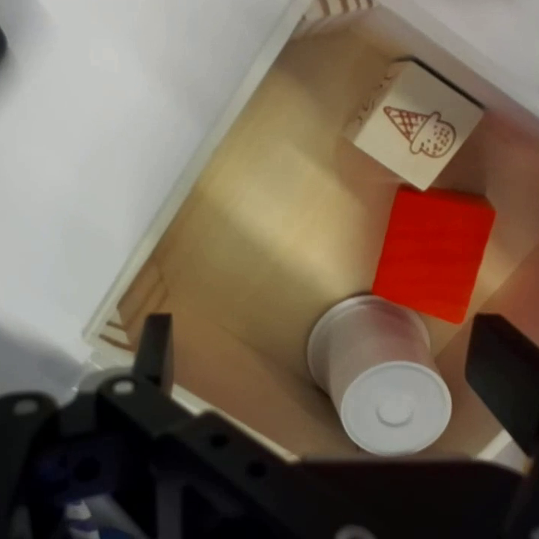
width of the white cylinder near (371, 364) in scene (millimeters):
40
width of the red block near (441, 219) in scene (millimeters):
34
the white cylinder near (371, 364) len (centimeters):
6.3
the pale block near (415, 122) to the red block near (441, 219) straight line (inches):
1.5
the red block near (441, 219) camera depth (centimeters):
19.8
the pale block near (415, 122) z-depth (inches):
7.0
